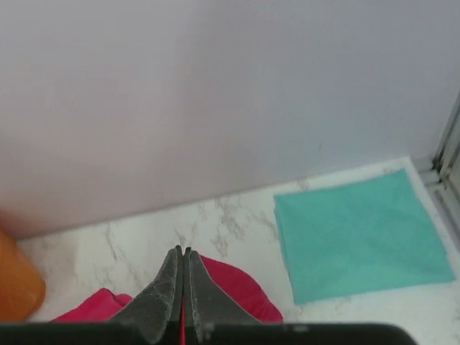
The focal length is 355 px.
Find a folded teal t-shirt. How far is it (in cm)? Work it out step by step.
Location: (357, 237)
Opposite edges: (283, 254), (432, 223)
Apparent size = sqrt((432 - 283)**2 + (254 - 223)**2) = 152 px
Actual size ~ 23.7 cm
Distance = focal length * actual size / apparent size = 355 * 23.7 / 152 = 55.4 cm
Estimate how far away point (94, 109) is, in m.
0.546
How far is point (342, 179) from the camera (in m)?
0.664
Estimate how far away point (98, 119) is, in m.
0.563
